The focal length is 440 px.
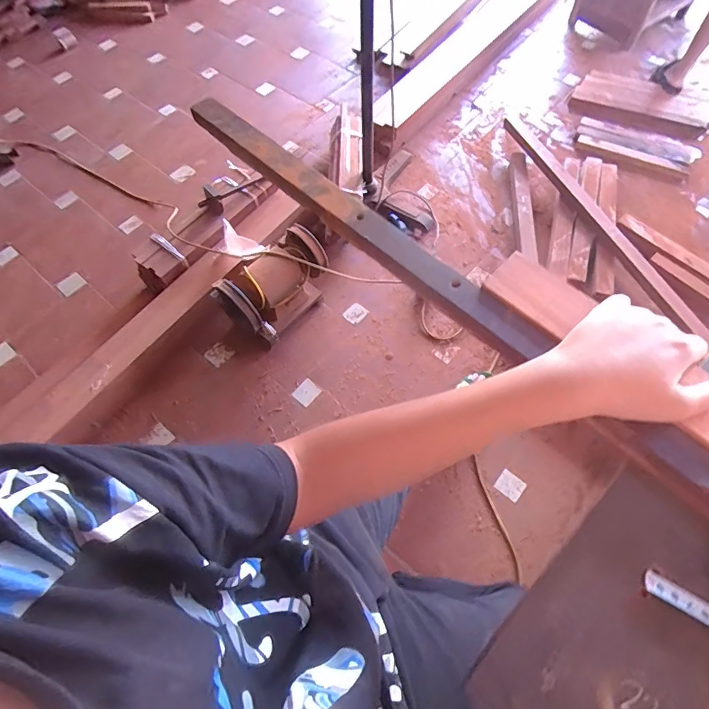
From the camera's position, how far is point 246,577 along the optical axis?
1.035 ft

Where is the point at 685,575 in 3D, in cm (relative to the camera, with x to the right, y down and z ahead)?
(23.3, 15.5, 30.9)

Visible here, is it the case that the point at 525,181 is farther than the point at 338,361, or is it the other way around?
the point at 525,181

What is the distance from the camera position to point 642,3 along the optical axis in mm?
2024

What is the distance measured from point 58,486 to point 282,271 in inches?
43.56

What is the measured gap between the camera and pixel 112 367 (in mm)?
1235

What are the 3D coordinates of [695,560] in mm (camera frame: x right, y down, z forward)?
(240, 145, 309)

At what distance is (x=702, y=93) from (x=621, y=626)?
8.167 ft

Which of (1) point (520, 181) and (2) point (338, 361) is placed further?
(1) point (520, 181)

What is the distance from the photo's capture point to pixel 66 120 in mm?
1947

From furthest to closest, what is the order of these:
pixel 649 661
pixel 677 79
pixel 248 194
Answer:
1. pixel 677 79
2. pixel 248 194
3. pixel 649 661

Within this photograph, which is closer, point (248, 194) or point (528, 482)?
point (528, 482)

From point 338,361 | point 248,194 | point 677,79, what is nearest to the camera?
point 338,361

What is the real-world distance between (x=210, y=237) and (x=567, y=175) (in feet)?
4.292

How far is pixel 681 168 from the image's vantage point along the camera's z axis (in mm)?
1735

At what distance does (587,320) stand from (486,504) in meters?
0.895

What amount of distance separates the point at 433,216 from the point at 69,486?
1.531 m

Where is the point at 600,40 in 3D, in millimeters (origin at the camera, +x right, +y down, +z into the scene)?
(1238, -1579, 2209)

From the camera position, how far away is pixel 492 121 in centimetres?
192.3

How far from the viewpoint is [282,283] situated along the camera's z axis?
1286 millimetres

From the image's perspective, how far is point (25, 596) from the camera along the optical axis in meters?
0.194

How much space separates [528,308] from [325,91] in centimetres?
226.7

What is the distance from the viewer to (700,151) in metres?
1.755
